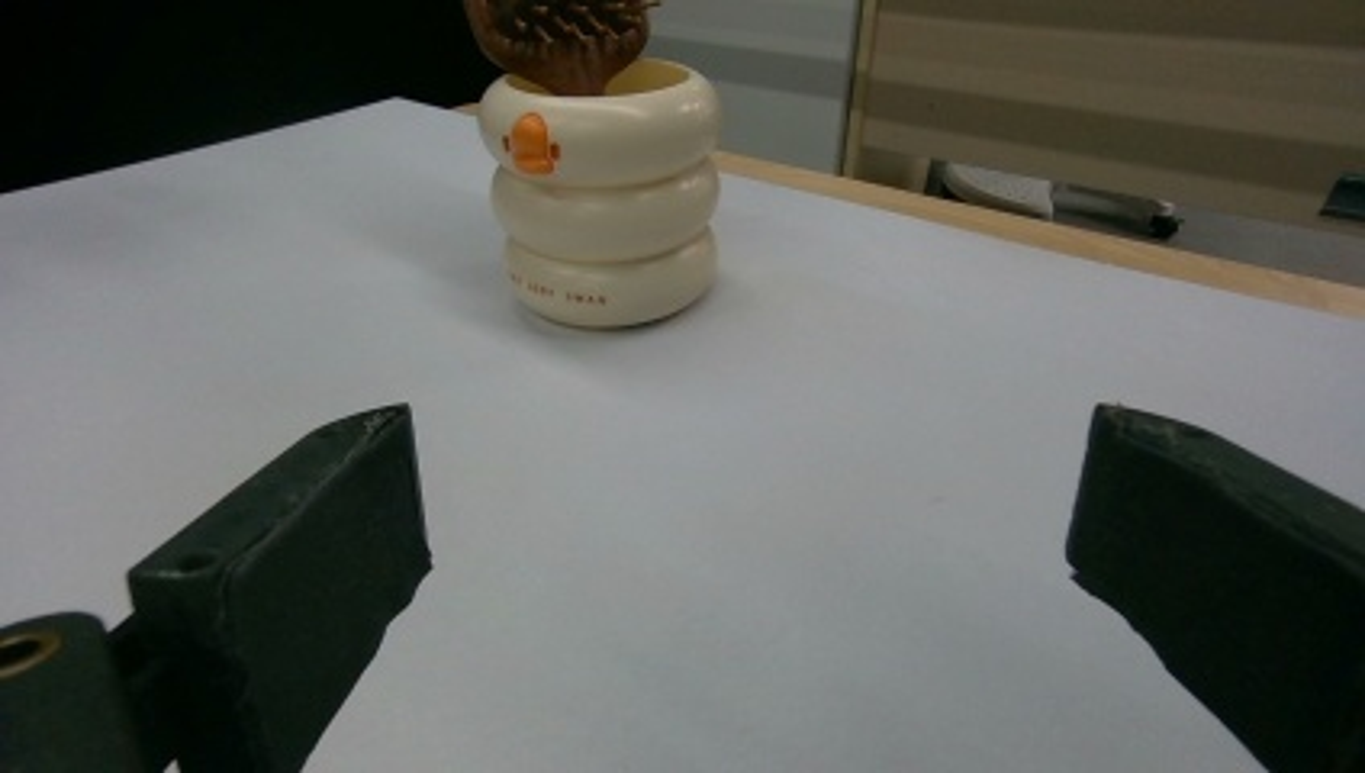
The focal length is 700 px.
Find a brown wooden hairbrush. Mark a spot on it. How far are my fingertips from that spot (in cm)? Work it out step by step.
Where the fingertips would meet: at (736, 426), depth ≈ 11.2 cm
Brown wooden hairbrush: at (561, 40), depth ≈ 28.7 cm
Forward = object depth - fingertip depth = 28.7 - 11.2 = 17.5 cm
Right of the fingertips ≈ -5.8 cm
Down from the fingertips ≈ -14.8 cm
Distance = √(forward² + right² + down²) = √(17.5² + (-5.8)² + (-14.8)²) = 23.6 cm
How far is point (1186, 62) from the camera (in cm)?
111.8
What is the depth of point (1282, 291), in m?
0.38
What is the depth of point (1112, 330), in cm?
31.4
